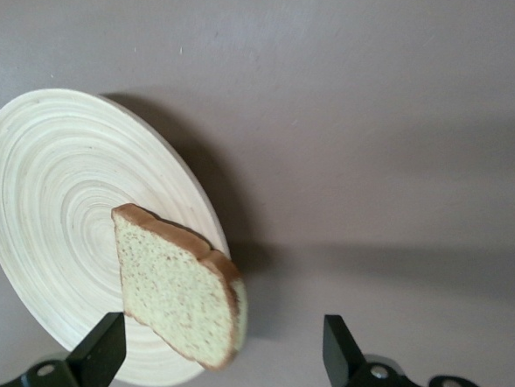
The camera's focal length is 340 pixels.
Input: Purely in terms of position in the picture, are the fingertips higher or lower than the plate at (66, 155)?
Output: Lower.
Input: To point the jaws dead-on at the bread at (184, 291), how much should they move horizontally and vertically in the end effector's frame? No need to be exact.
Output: Left by 41 millimeters / down by 26 millimeters.
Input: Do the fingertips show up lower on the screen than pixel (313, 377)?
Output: No.
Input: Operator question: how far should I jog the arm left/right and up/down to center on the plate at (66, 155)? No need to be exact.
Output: Left by 157 millimeters / up by 82 millimeters.
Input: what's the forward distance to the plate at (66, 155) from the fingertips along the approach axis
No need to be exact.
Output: About 159 millimeters.
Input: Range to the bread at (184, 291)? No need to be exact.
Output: About 270 millimeters.
